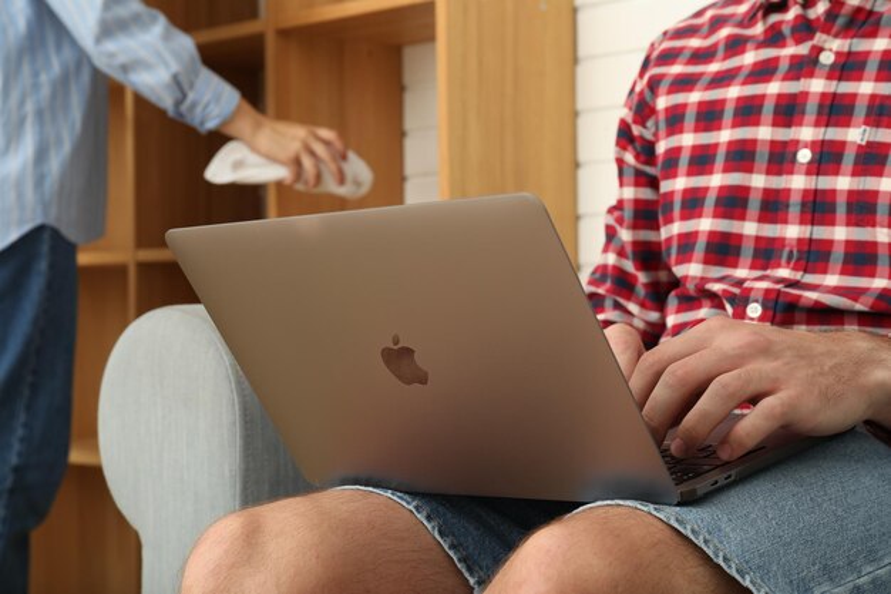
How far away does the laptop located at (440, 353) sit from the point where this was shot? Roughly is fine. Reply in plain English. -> Approximately 122 centimetres.
